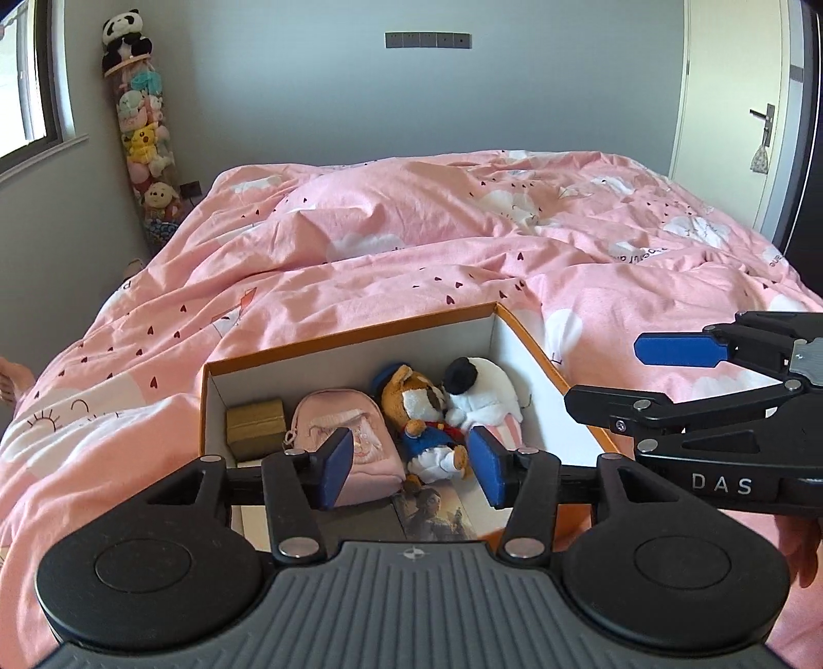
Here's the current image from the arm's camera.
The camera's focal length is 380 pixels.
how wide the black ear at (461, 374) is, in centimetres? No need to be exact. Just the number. 3
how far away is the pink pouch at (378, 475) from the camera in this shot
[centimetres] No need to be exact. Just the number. 30
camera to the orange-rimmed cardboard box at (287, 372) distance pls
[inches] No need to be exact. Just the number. 14
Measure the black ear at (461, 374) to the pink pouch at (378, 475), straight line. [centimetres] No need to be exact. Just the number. 11
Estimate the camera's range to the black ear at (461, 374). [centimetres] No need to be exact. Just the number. 34
